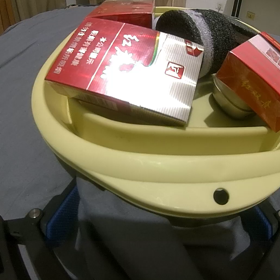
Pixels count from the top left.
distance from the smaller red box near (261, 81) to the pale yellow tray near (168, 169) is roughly 6.7 centimeters
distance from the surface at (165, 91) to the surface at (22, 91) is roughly 18.7 centimeters
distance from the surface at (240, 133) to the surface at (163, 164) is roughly 4.8 centimeters
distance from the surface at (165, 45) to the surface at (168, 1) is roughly 177.9 centimeters
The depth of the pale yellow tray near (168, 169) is 6.2 centimeters.
